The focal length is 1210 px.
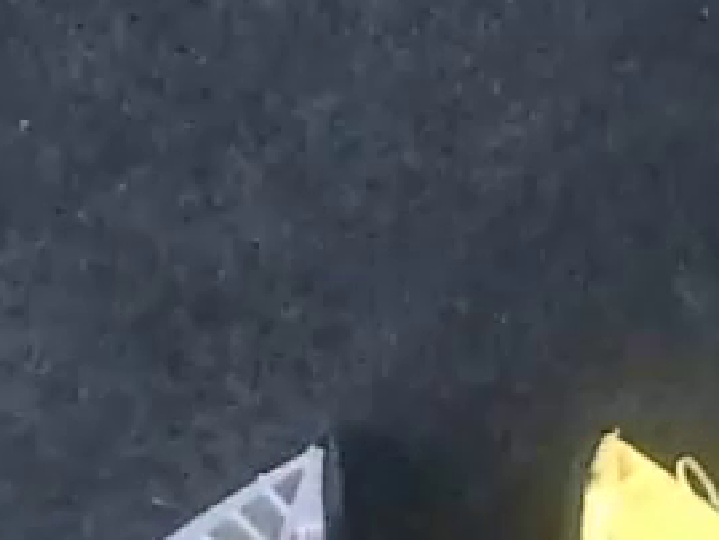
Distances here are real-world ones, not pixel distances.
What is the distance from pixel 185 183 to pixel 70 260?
14 mm

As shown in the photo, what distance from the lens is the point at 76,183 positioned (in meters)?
0.121

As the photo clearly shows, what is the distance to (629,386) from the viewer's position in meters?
0.124

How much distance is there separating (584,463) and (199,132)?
0.169 feet

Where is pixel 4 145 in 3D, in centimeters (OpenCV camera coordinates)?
(-3.4, -1.2, 12.1)

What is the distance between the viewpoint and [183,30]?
11.9cm

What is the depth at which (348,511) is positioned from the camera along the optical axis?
0.411ft

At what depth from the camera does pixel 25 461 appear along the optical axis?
4.89 inches

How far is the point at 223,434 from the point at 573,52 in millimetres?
52

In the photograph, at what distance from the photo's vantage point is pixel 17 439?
0.124 metres

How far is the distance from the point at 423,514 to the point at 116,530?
0.102ft

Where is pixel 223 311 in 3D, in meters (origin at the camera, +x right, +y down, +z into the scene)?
(-0.013, 0.004, 0.122)

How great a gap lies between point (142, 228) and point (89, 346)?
13mm

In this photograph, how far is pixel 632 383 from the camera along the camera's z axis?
0.406ft

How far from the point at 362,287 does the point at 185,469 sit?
2.6 centimetres

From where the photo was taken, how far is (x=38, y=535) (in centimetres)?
12.5

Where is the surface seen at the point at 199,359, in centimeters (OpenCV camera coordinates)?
(-1.6, 0.9, 12.3)

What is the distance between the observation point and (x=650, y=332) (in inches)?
4.85
